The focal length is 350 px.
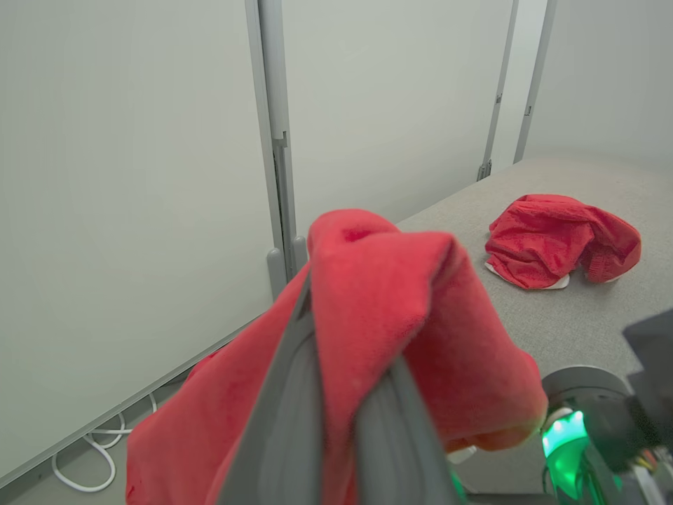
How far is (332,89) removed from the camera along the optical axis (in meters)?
0.77

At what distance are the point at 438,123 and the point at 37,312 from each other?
1.10 m

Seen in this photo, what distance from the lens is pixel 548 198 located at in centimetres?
48.1

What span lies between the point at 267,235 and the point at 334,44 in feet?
1.46

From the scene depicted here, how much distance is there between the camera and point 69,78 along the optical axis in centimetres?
44.4

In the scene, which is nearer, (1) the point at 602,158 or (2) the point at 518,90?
(1) the point at 602,158

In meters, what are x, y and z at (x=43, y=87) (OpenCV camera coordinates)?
(-0.376, -0.212, 0.428)

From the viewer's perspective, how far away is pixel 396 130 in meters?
0.97

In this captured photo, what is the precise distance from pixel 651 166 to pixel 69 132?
4.691ft

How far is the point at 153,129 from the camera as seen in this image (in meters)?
0.54

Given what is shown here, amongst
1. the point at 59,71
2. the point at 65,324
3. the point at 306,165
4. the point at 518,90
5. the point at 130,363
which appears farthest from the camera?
the point at 518,90

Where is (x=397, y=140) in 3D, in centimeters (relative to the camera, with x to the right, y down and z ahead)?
(18.1, -32.8, 99.0)

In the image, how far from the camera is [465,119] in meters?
1.18

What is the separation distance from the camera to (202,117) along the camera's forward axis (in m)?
0.59

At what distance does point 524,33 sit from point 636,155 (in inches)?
22.26

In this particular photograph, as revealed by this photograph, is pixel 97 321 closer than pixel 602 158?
Yes

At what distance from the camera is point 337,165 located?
867 mm

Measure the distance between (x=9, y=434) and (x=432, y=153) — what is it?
120.5cm

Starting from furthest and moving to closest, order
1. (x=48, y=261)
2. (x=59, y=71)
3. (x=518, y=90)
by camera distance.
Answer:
(x=518, y=90)
(x=48, y=261)
(x=59, y=71)

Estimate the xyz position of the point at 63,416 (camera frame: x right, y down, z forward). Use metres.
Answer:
(-0.470, 0.284, 0.592)

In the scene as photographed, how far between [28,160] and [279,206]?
0.44 meters

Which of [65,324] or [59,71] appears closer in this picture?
[59,71]

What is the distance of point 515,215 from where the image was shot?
461 millimetres
